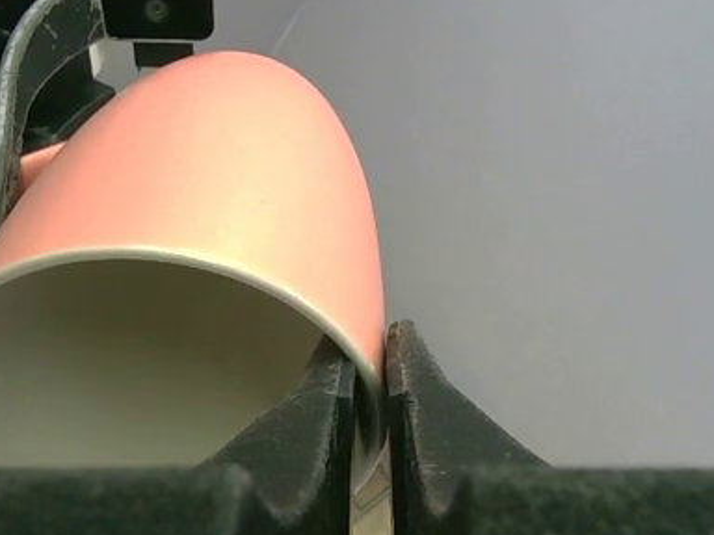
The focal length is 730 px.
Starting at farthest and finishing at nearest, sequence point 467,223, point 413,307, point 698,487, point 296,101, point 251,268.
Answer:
point 413,307 → point 467,223 → point 296,101 → point 251,268 → point 698,487

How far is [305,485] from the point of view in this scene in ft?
0.229

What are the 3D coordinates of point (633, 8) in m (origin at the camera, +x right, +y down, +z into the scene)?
(0.246, -0.231, 0.637)

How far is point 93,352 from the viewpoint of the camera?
0.162m

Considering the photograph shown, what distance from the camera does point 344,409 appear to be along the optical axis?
0.102m

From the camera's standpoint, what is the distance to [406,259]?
2.710ft

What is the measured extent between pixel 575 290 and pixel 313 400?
2.004 ft

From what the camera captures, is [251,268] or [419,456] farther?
[251,268]

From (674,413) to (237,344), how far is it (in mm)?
530

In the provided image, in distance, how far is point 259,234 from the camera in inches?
4.65

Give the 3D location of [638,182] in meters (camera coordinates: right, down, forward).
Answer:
(0.247, -0.074, 0.632)

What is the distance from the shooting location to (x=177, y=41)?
0.885 feet

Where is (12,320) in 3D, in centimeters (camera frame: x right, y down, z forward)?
(-6.7, 1.0, 14.3)

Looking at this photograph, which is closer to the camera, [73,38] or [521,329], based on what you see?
[73,38]

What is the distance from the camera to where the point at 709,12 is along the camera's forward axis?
0.589 meters

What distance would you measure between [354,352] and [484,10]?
2.322 feet

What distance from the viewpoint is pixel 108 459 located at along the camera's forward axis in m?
0.159

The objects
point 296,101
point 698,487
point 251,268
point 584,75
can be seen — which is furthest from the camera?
point 584,75

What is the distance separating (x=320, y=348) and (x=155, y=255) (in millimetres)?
33

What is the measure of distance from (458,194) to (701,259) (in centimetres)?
26.6

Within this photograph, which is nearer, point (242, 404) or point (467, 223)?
point (242, 404)

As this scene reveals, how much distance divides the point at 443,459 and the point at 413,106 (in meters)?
0.775

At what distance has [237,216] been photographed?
120 millimetres
